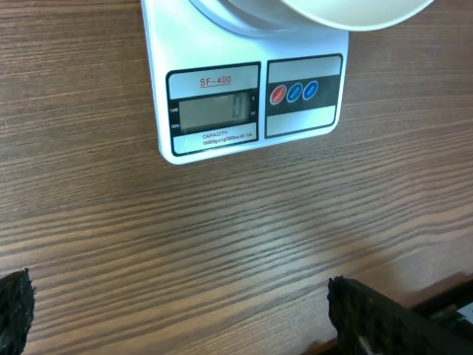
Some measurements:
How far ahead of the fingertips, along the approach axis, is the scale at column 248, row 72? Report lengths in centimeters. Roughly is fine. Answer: 15 cm
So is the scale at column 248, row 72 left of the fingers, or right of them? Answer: Right
